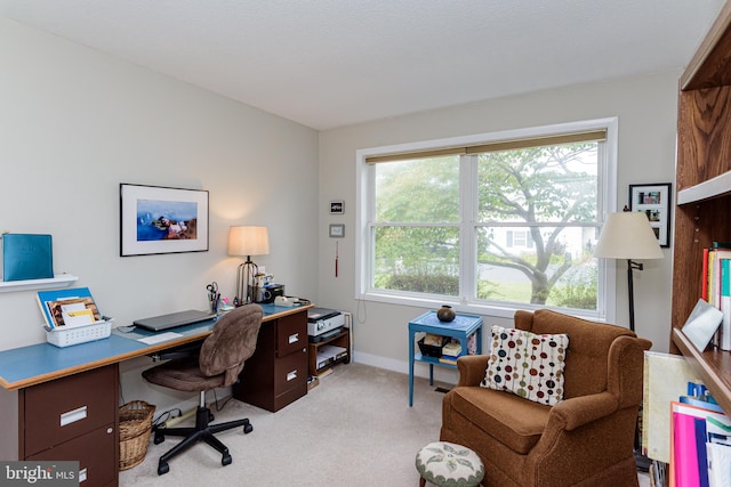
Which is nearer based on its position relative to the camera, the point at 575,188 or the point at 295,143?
the point at 575,188

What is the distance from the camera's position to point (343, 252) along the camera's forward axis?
13.7ft

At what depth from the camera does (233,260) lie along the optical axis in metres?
3.34

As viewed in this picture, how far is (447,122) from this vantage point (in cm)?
351

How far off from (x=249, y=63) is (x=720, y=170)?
2.56 m

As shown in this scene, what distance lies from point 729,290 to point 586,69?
2416 millimetres

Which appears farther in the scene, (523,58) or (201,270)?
(201,270)

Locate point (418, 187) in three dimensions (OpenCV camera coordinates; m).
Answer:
(0.54, -0.57, 3.83)

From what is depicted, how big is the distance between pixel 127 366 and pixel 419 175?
293 centimetres

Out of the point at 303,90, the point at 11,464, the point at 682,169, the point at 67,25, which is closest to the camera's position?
the point at 682,169

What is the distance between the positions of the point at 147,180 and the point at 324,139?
2.04 m

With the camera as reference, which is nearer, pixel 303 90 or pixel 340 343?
pixel 303 90

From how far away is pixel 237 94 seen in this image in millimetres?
3152

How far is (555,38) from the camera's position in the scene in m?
2.23

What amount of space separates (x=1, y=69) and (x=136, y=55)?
702 mm

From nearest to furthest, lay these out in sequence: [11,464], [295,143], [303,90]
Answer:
[11,464] < [303,90] < [295,143]

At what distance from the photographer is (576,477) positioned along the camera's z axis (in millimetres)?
1822

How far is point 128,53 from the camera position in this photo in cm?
245

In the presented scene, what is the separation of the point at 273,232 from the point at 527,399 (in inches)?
102

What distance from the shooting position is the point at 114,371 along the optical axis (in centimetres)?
201

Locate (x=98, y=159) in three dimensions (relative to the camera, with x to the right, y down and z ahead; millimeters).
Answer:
(-1714, -543, 2432)

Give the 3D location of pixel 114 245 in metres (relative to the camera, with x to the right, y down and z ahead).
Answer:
(-1.68, 0.02, 2.53)

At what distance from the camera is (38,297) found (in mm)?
2133
